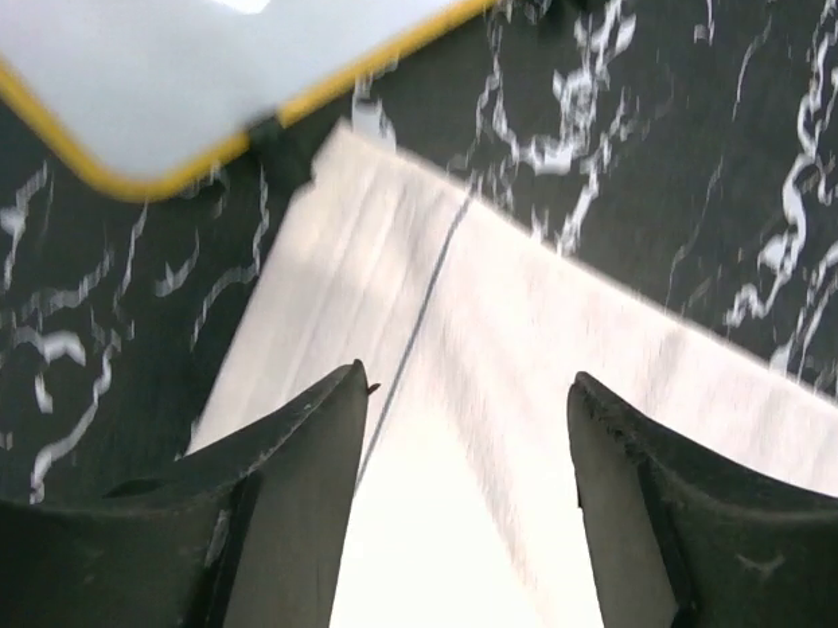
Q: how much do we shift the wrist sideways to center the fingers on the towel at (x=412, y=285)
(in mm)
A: 25mm to the left
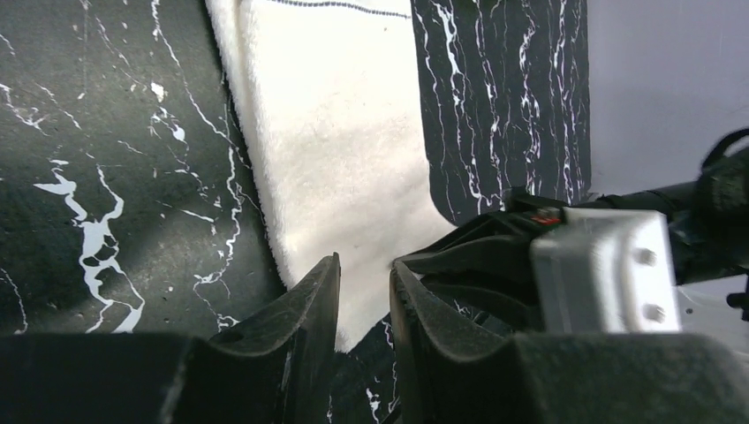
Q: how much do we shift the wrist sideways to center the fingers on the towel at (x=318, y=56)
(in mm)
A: 30mm to the left
